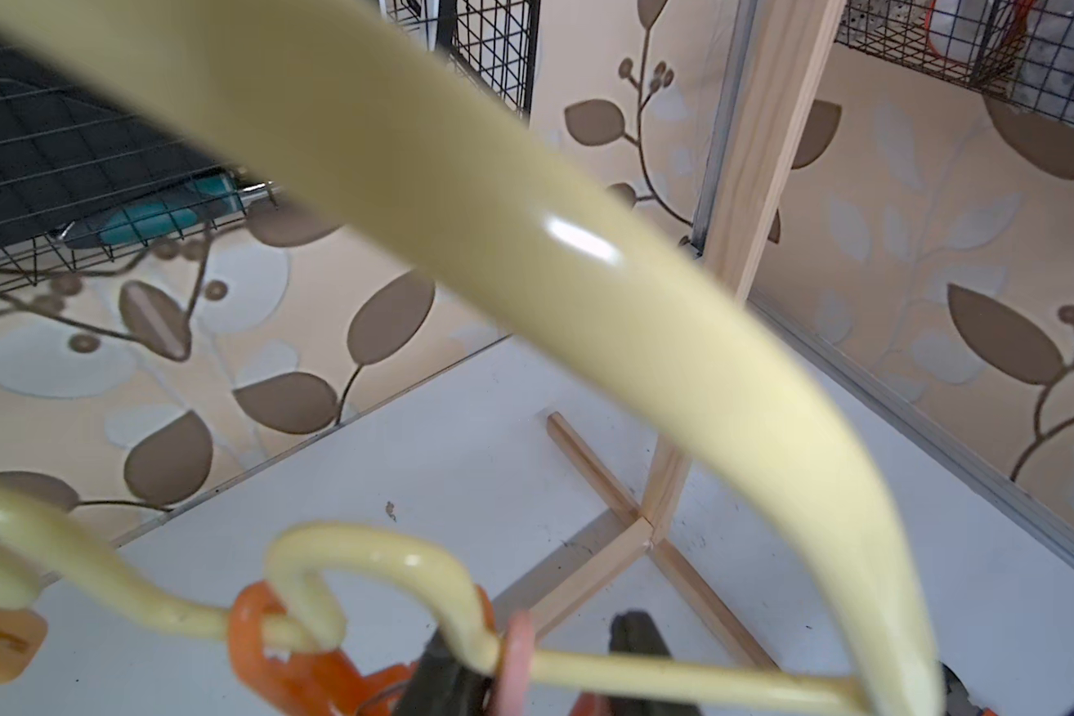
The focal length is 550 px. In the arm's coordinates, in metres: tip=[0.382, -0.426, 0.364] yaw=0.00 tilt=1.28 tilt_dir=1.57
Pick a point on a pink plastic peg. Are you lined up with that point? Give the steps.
Pink plastic peg: pixel (518, 655)
Spot straight below the gripper: (547, 639)
Error right in the picture ~ -0.004 m
Error up in the picture ~ -0.008 m
Picture right, in the arm's axes = (cos(yaw), sin(yaw)) = (cos(0.00), sin(0.00)) = (1.000, 0.000)
Picture up, in the arm's axes = (-sin(yaw), cos(yaw)) = (0.000, 1.000)
Move = error right * picture right + error up * picture up = -0.004 * (1.000, 0.000) + (-0.008) * (0.000, 1.000) = (-0.004, -0.008) m
New position = tip + move = (0.382, -0.426) + (-0.004, -0.008) = (0.378, -0.434) m
Distance to move = sqrt((-0.004)**2 + (-0.008)**2) = 0.009 m
Lined up (within 0.02 m)? 0.009 < 0.02, so yes
